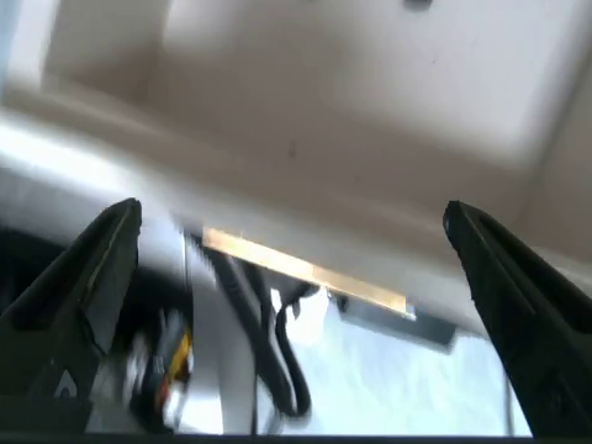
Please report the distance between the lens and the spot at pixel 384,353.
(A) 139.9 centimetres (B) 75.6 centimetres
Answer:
(B) 75.6 centimetres
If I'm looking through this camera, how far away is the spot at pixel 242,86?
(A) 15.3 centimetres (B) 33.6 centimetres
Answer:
(B) 33.6 centimetres
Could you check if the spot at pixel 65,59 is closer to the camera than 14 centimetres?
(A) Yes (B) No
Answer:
(B) No
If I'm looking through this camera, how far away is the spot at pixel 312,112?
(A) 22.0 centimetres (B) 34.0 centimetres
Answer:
(B) 34.0 centimetres
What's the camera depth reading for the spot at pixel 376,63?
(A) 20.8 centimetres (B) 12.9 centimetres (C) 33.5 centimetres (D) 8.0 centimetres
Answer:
(C) 33.5 centimetres
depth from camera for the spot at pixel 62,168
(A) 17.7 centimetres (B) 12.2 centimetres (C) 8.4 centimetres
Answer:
(A) 17.7 centimetres
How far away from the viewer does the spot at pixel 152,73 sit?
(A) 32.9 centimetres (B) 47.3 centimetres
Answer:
(A) 32.9 centimetres
